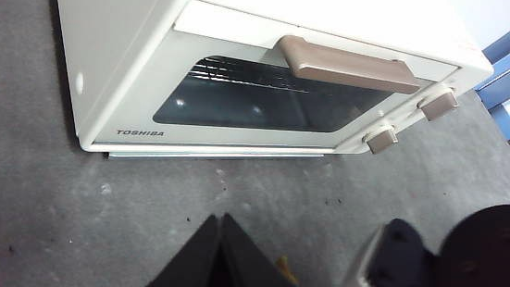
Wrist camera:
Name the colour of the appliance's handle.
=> Light brown
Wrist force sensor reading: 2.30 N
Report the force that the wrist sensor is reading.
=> The wrist force sensor reads 2.30 N.
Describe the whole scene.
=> A white appliance with a dark glass door, a wide handle and two knobs sits on a dark grey surface, seen at a tilt. Blurry dark shapes, probably parts of the gripper, show along the bottom edge. A bit of something blue is visible at the right edge.
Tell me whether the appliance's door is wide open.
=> No, it's closed.
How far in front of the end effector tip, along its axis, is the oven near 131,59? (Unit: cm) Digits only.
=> 14.9
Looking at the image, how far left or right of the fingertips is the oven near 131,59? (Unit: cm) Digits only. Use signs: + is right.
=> -5.5
